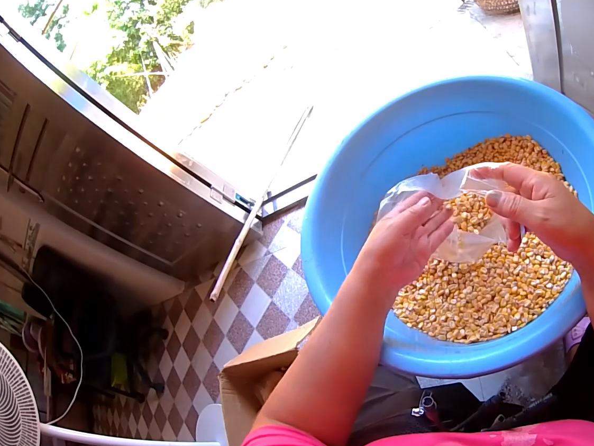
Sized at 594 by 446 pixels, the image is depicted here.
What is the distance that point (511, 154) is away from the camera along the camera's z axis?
44.9cm

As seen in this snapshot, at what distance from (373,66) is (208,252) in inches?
59.92

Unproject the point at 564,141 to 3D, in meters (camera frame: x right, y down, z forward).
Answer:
(0.376, -0.128, 0.342)

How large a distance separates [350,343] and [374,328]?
0.115 ft

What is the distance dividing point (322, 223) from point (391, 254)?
179mm

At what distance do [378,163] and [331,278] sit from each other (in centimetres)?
22.9

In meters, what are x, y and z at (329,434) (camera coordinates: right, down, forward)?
(0.019, 0.219, 0.289)

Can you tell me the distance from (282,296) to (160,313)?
93.6cm

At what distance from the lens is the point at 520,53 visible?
117.8 cm

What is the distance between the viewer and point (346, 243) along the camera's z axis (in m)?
0.526

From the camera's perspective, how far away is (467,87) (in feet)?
1.408

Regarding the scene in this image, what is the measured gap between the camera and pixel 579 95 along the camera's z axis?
551mm

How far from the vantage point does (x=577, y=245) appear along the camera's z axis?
0.195m

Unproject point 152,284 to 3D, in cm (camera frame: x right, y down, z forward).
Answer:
(-81.1, 31.4, 163.3)

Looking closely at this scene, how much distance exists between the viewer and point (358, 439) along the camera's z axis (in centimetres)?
31.1

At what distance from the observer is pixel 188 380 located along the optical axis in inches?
52.76

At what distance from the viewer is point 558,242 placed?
0.685ft
